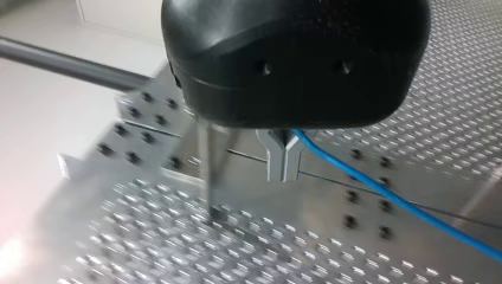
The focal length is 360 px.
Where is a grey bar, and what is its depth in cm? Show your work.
Position in the image: (103, 75)
Opposite edges: (70, 75), (75, 57)
Size in pixels = sqrt((75 - 70)^2 + (75 - 57)^2) = 19 px
True size ≈ 2.6 cm
Depth = focal length * true size / size in pixels = 360 * 2.6 / 19 = 49.3 cm
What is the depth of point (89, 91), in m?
1.49
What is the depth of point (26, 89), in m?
1.46
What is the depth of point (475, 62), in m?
0.56
